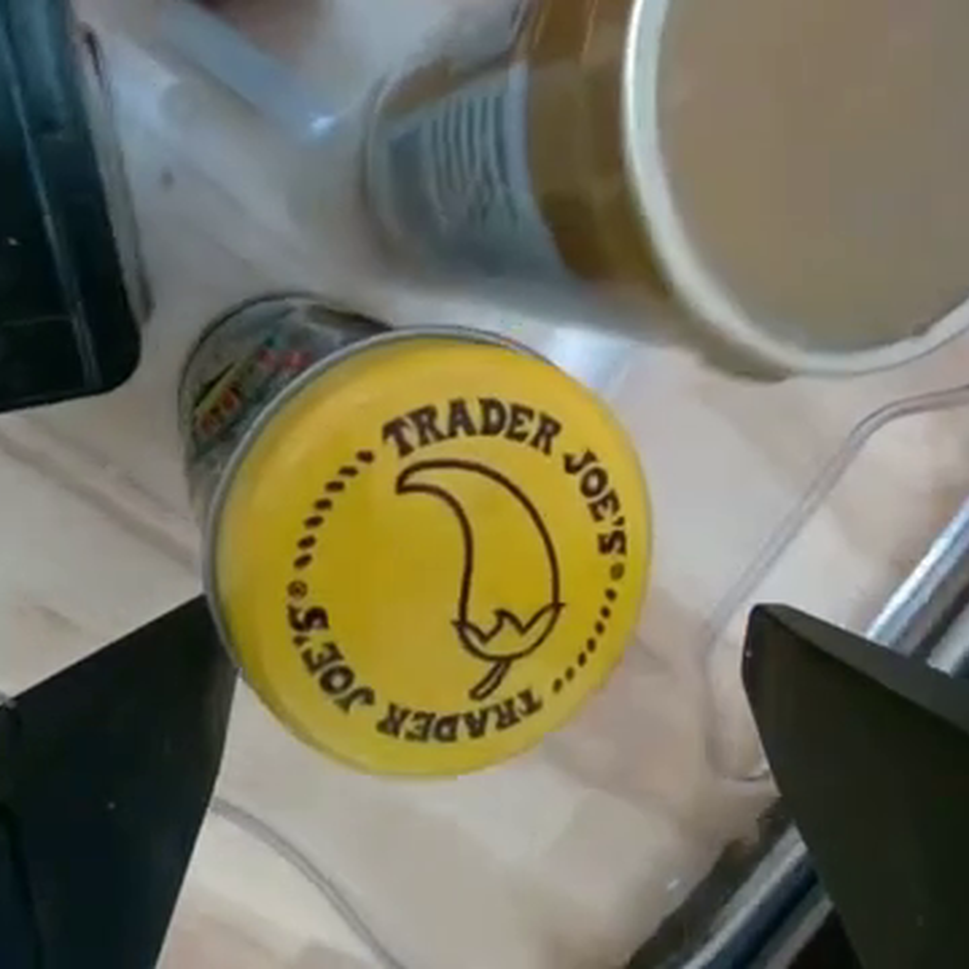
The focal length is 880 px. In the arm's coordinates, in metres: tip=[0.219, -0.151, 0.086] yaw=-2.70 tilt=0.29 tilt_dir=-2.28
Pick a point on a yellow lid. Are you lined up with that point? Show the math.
Yellow lid: at (429, 566)
Spot straight below the gripper: (499, 634)
Gap right in the picture ≈ -0.013 m
Gap up in the picture ≈ 0.014 m
Picture right, in the arm's axes = (cos(yaw), sin(yaw)) = (cos(-2.70), sin(-2.70)) = (-0.904, -0.427)
Picture up, in the arm's axes = (-sin(yaw), cos(yaw)) = (0.427, -0.904)
Move = gap right × picture right + gap up × picture up = -0.013 × (-0.904, -0.427) + 0.014 × (0.427, -0.904) = (0.018, -0.007) m
Target = tip + move = (0.219, -0.151) + (0.018, -0.007) = (0.237, -0.158) m
Length of the move = √(0.018² + (-0.007)²) = 0.019 m
Lined up (within 0.02 m)? 0.019 < 0.02, so yes
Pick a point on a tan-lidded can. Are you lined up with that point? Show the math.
Tan-lidded can: at (781, 165)
Spot straight below the gripper: (499, 634)
Gap right in the picture ≈ 0.023 m
Gap up in the picture ≈ 0.055 m
Picture right, in the arm's axes = (cos(yaw), sin(yaw)) = (cos(-2.70), sin(-2.70)) = (-0.904, -0.427)
Picture up, in the arm's axes = (-sin(yaw), cos(yaw)) = (0.427, -0.904)
Move = gap right × picture right + gap up × picture up = 0.023 × (-0.904, -0.427) + 0.055 × (0.427, -0.904) = (0.003, -0.060) m
Target = tip + move = (0.219, -0.151) + (0.003, -0.060) = (0.222, -0.211) m
Length of the move = √(0.003² + (-0.060)²) = 0.060 m
Lined up (within 0.02 m)? 0.060 ≥ 0.02, so no
